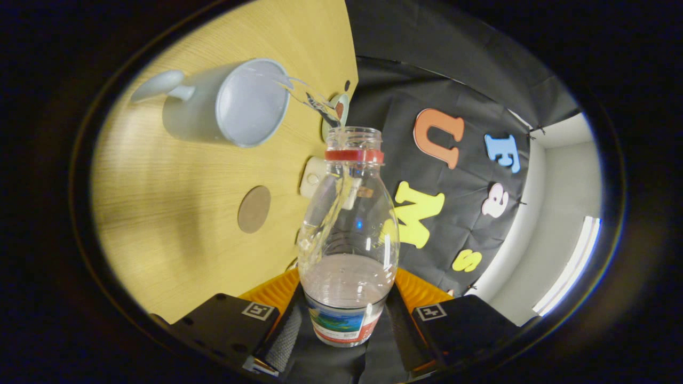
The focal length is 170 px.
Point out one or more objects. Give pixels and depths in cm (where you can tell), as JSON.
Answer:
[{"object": "round brown coaster", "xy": [254, 208], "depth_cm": 28.7}, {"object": "thin clear stream", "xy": [315, 102]}, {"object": "wooden table", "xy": [171, 213]}, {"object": "pale grey mug", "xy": [235, 107]}, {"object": "clear plastic bottle", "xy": [349, 229]}]

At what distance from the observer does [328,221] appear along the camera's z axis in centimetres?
8.7

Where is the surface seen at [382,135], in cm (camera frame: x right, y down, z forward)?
(16.3, -32.4, 72.7)

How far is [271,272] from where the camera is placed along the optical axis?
1.389 feet

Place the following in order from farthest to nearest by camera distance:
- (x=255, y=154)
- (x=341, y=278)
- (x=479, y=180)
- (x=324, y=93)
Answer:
1. (x=479, y=180)
2. (x=324, y=93)
3. (x=255, y=154)
4. (x=341, y=278)

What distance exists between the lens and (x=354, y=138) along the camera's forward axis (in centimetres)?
8.5

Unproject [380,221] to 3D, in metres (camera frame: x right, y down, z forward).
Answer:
(0.018, 0.014, 0.089)

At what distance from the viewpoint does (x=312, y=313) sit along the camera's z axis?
3.89 inches

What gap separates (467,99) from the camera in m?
0.644

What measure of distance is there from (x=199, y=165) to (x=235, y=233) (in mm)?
150

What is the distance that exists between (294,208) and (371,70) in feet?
2.776

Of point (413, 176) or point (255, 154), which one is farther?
point (413, 176)

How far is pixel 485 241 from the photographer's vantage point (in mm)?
872

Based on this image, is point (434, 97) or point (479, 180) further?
point (479, 180)

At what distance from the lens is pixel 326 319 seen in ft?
0.298

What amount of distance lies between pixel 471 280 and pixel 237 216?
4.999 feet

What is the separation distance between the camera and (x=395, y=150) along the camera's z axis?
0.742m

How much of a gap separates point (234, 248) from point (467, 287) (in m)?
1.552
